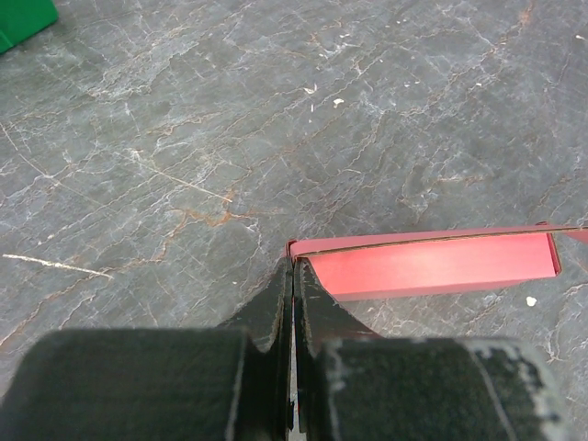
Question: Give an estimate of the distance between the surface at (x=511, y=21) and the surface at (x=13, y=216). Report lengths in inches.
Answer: 18.0 inches

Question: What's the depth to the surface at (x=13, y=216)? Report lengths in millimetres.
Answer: 231 millimetres

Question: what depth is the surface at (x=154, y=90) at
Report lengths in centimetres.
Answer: 28.0 centimetres

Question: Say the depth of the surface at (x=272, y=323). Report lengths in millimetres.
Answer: 84 millimetres

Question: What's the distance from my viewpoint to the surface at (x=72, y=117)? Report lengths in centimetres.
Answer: 26.4 centimetres

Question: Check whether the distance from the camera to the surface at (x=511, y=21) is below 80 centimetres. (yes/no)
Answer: yes

